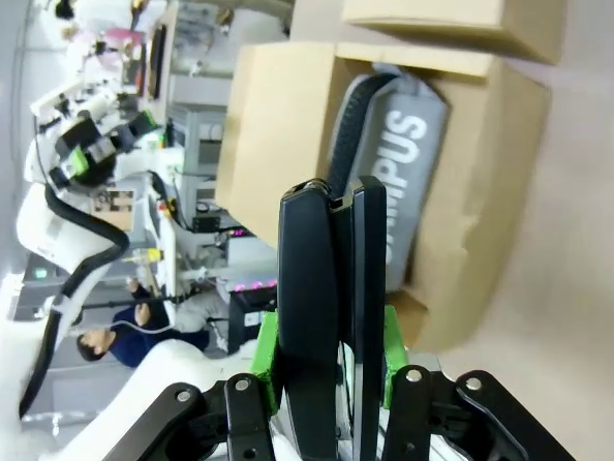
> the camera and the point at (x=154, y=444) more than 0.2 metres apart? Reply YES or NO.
NO.
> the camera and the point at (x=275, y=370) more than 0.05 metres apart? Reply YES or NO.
YES.
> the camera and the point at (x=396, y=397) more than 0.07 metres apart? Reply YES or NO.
YES.
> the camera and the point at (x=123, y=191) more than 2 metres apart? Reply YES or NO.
YES.
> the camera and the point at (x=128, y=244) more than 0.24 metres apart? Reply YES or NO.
YES.
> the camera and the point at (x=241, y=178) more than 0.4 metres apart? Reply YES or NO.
YES.
